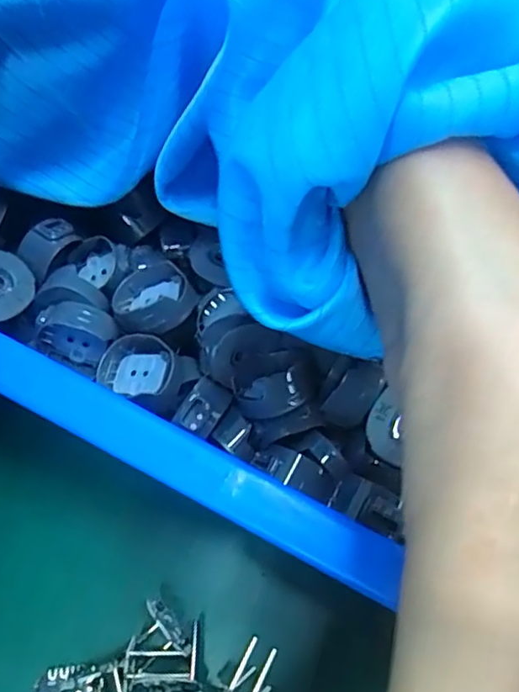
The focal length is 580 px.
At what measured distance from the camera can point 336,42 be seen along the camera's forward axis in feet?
0.363

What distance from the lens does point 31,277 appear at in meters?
0.216

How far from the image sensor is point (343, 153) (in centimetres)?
10.6

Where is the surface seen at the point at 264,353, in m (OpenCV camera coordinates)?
(0.002, 0.003, 0.210)

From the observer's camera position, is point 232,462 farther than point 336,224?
Yes

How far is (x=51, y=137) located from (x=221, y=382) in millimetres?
103

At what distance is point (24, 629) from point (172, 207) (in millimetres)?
169

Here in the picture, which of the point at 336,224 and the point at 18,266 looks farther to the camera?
the point at 18,266

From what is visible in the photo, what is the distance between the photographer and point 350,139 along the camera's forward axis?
10.5 centimetres

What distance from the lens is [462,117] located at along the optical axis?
10.6cm

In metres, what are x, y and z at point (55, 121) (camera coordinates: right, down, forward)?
(-0.069, -0.076, 0.200)

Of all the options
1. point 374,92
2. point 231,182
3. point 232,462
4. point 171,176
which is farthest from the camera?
point 171,176

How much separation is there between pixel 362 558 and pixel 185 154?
0.140 meters

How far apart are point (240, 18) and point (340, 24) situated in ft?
0.183

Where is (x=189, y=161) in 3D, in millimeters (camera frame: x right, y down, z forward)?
(-24, -63, 200)

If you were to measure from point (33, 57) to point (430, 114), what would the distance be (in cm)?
13.3

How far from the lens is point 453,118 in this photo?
0.106 metres

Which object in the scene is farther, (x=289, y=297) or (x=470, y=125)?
(x=289, y=297)

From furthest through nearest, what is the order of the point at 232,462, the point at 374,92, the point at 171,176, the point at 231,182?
the point at 171,176 → the point at 232,462 → the point at 231,182 → the point at 374,92

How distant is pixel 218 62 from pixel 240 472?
4.61 inches

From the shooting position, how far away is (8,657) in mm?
213

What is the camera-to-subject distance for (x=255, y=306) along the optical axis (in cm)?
13.5

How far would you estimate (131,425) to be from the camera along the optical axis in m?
0.169
